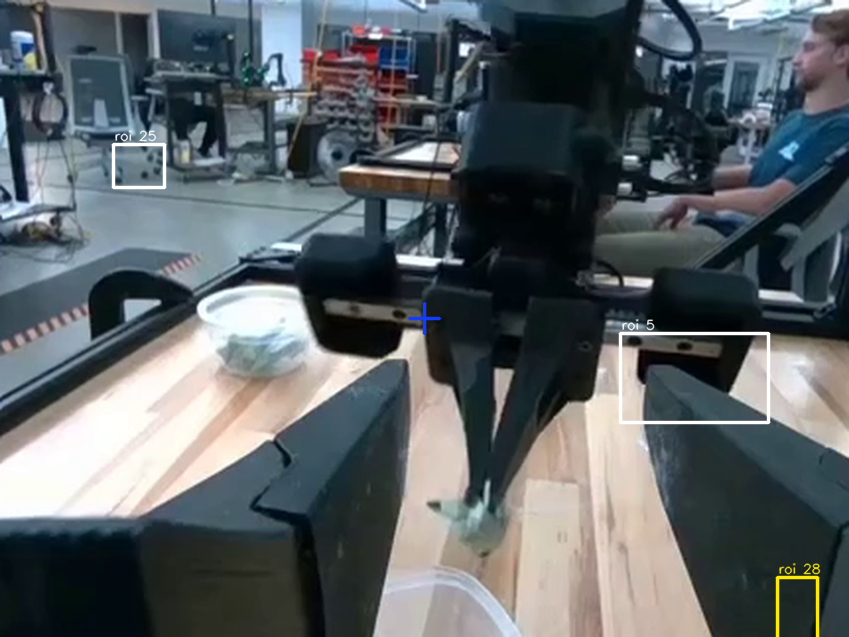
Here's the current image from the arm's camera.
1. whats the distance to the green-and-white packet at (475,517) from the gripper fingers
14.0 cm
